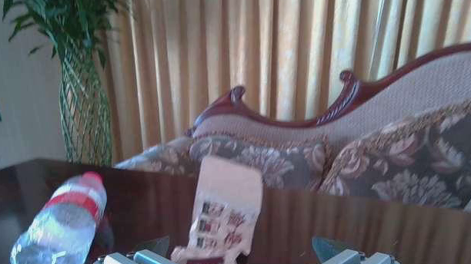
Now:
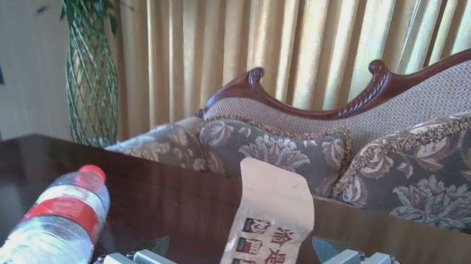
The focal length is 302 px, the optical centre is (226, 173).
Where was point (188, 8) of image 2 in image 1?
[171, 37]
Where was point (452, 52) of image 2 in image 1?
[415, 57]
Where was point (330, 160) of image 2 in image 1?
[312, 164]
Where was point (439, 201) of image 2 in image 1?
[414, 193]
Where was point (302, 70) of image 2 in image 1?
[281, 85]
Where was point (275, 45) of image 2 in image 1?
[254, 64]
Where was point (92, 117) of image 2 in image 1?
[87, 145]
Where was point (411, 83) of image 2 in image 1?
[378, 88]
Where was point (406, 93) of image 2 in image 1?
[376, 97]
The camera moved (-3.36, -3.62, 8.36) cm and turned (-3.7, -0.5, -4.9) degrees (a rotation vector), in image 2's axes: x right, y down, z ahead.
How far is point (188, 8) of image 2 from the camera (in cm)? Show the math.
Match in image 1: (171, 37)
Lens distortion: small
With the camera's turn undone = (171, 37) rotated by (3.7, 0.5, 4.9) degrees = (185, 9)
Parallax in x = 185 − 188 = -3 px, too small to triangulate
Depth ≈ 211.4 cm
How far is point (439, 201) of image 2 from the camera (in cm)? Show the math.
Match in image 1: (414, 193)
Lens distortion: small
With the camera's turn undone = (414, 193) rotated by (3.7, 0.5, 4.9) degrees = (415, 190)
Parallax in x = 415 − 439 = -24 px
Pixels from centre = 415 − 226 = 189 px
Depth = (focal length × move right − pixels from centre × move ahead) / parallax = (302 × (-3.36) − 189 × 8.36) / (-24) = (-1014.72 − 1580.04) / (-24) = -2594.76 / (-24) = 108.1 cm
